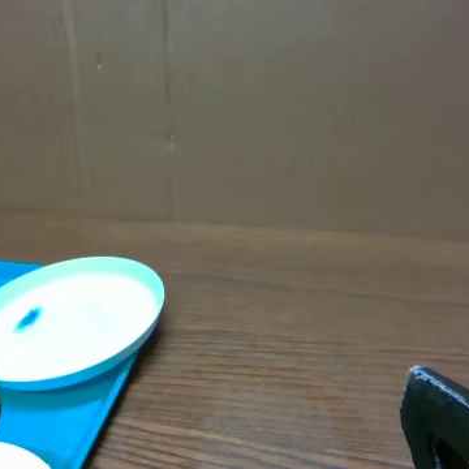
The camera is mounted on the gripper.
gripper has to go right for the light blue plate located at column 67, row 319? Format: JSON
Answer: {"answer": false}
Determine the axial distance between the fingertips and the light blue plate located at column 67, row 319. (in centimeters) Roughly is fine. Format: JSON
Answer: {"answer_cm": 27}
